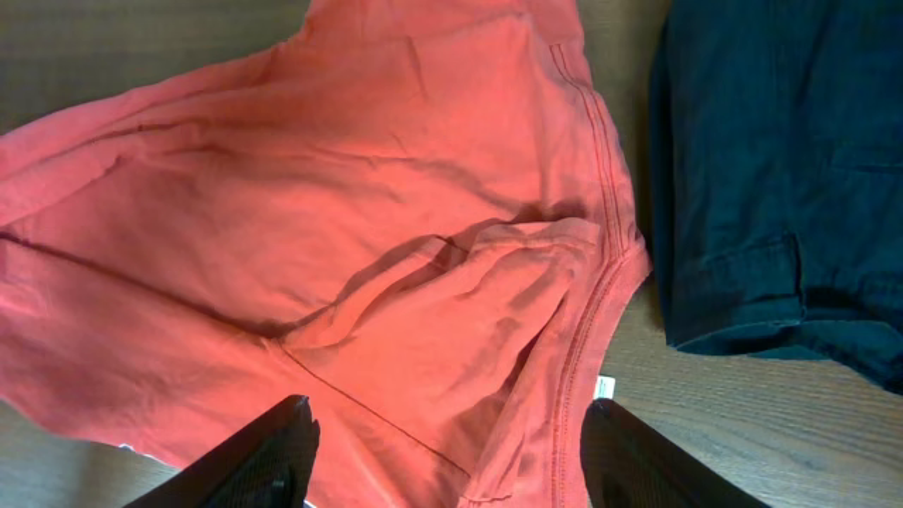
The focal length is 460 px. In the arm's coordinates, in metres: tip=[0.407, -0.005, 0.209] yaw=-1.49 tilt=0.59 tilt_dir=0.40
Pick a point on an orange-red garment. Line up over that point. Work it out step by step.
Orange-red garment: pixel (320, 223)
Where the gripper would land: (514, 347)
Error right in the picture ≈ -0.141 m
Error up in the picture ≈ 0.087 m
Picture right, in the arm's axes = (cos(yaw), sin(yaw)) = (cos(-1.49), sin(-1.49)) = (0.081, -0.997)
Picture up, in the arm's axes = (-sin(yaw), cos(yaw)) = (0.997, 0.081)
Move = error right × picture right + error up × picture up = -0.141 × (0.081, -0.997) + 0.087 × (0.997, 0.081) = (0.075, 0.148) m
Goal = tip + move = (0.407, -0.005) + (0.075, 0.148) = (0.482, 0.143) m
Length of the move = √(0.075² + 0.148²) = 0.166 m
Lined up to begin with (within 0.02 m)? 0.166 ≥ 0.02, so no
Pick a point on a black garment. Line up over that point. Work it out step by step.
Black garment: pixel (776, 93)
Where the gripper would land: (514, 347)
Error right in the picture ≈ 0.137 m
Error up in the picture ≈ 0.133 m
Picture right, in the arm's axes = (cos(yaw), sin(yaw)) = (cos(-1.49), sin(-1.49)) = (0.081, -0.997)
Picture up, in the arm's axes = (-sin(yaw), cos(yaw)) = (0.997, 0.081)
Move = error right × picture right + error up × picture up = 0.137 × (0.081, -0.997) + 0.133 × (0.997, 0.081) = (0.144, -0.126) m
Goal = tip + move = (0.407, -0.005) + (0.144, -0.126) = (0.551, -0.131) m
Length of the move = √(0.144² + (-0.126)²) = 0.191 m
Lined up to begin with (within 0.02 m)? 0.191 ≥ 0.02, so no
